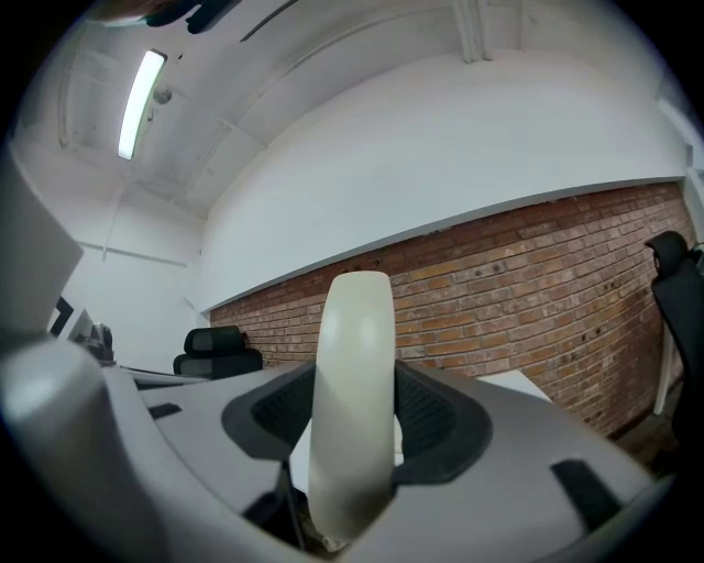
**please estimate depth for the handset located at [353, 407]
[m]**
0.078 m

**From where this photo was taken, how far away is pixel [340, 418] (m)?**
0.075 m

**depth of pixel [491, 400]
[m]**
0.041 m

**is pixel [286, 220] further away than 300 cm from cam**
nope

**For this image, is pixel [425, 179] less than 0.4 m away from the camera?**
nope

